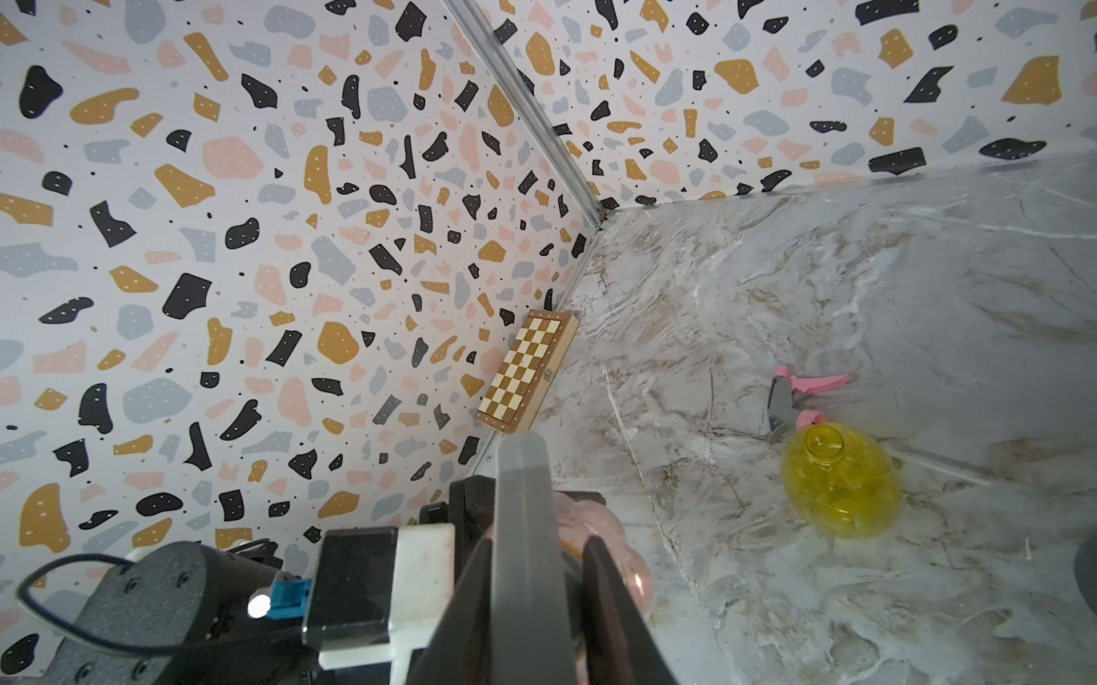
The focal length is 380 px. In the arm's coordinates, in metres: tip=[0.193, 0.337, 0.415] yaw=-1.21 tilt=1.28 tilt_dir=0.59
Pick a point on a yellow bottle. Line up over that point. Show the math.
Yellow bottle: pixel (840, 487)
Where the gripper would land: (543, 559)
Gap right in the picture ≈ 0.070 m
Gap up in the picture ≈ 0.102 m
Picture right, in the arm's axes = (cos(yaw), sin(yaw)) = (cos(-1.21), sin(-1.21)) = (0.353, -0.936)
Picture up, in the arm's axes = (-sin(yaw), cos(yaw)) = (0.936, 0.353)
Move = gap right × picture right + gap up × picture up = 0.070 × (0.353, -0.936) + 0.102 × (0.936, 0.353) = (0.120, -0.030) m
Target = tip + move = (0.193, 0.337) + (0.120, -0.030) = (0.313, 0.307) m
Distance to move = √(0.120² + (-0.030)²) = 0.124 m
Lined up to begin with (within 0.02 m)? 0.124 ≥ 0.02, so no
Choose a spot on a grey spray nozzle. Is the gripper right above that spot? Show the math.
Grey spray nozzle: pixel (525, 516)
Where the gripper would land: (543, 559)
Gap right in the picture ≈ 0.009 m, ignoring height (the point only appears left of the landing spot because of the viewpoint)
Gap up in the picture ≈ 0.003 m
Picture right, in the arm's axes = (cos(yaw), sin(yaw)) = (cos(-1.21), sin(-1.21)) = (0.353, -0.936)
Picture up, in the arm's axes = (-sin(yaw), cos(yaw)) = (0.936, 0.353)
Move = gap right × picture right + gap up × picture up = 0.009 × (0.353, -0.936) + 0.003 × (0.936, 0.353) = (0.006, -0.007) m
Target = tip + move = (0.193, 0.337) + (0.006, -0.007) = (0.199, 0.330) m
Distance to move = √(0.006² + (-0.007)²) = 0.009 m
Lined up (within 0.02 m)? 0.009 < 0.02, so yes
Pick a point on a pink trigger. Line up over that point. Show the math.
Pink trigger: pixel (783, 403)
Where the gripper would land: (543, 559)
Gap right in the picture ≈ 0.058 m
Gap up in the picture ≈ 0.224 m
Picture right, in the arm's axes = (cos(yaw), sin(yaw)) = (cos(-1.21), sin(-1.21)) = (0.353, -0.936)
Picture up, in the arm's axes = (-sin(yaw), cos(yaw)) = (0.936, 0.353)
Move = gap right × picture right + gap up × picture up = 0.058 × (0.353, -0.936) + 0.224 × (0.936, 0.353) = (0.230, 0.025) m
Target = tip + move = (0.193, 0.337) + (0.230, 0.025) = (0.423, 0.362) m
Distance to move = √(0.230² + 0.025²) = 0.231 m
Lined up to begin with (within 0.02 m)? 0.231 ≥ 0.02, so no
